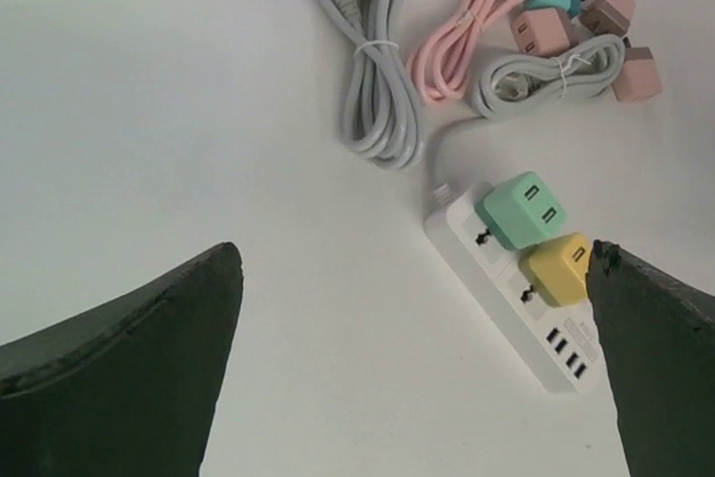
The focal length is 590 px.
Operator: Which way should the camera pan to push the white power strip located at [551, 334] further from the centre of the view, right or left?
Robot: left
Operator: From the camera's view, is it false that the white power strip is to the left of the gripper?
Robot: yes
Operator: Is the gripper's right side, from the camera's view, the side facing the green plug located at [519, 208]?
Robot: yes
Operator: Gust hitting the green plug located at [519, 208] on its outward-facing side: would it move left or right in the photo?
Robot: left
